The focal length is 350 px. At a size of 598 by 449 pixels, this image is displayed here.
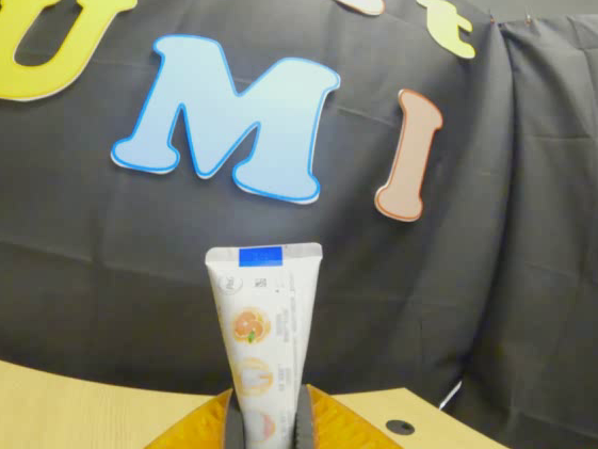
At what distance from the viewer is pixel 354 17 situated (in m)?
0.745

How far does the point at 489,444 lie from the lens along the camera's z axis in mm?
435

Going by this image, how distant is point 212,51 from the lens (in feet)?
1.962

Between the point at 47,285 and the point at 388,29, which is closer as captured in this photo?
the point at 47,285

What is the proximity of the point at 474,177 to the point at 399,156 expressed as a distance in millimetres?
320

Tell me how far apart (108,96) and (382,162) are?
2.025 feet

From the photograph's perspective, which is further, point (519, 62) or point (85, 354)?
point (519, 62)

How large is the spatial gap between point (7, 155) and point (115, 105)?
9.32 inches

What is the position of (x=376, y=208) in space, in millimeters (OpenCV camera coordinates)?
(180, -43, 775)

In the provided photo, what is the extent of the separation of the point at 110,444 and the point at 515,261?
1.060 m

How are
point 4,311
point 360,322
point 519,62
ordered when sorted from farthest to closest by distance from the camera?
point 519,62 > point 360,322 > point 4,311

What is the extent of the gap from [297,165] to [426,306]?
1.790ft

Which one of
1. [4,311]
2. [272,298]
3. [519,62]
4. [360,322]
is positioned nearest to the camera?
[272,298]

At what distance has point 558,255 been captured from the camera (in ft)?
2.813

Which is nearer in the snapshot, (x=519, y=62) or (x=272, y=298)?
(x=272, y=298)

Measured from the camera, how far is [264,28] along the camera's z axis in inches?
25.45

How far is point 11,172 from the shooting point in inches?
17.83

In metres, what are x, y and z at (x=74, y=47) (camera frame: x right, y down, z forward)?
(-0.434, -0.410, 0.482)

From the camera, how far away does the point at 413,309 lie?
844mm

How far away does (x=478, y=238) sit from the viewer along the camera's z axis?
0.883 metres

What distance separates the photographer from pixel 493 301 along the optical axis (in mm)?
875

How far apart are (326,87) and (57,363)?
0.874 meters

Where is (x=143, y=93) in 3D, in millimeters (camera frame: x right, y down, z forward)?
(-288, -286, 554)
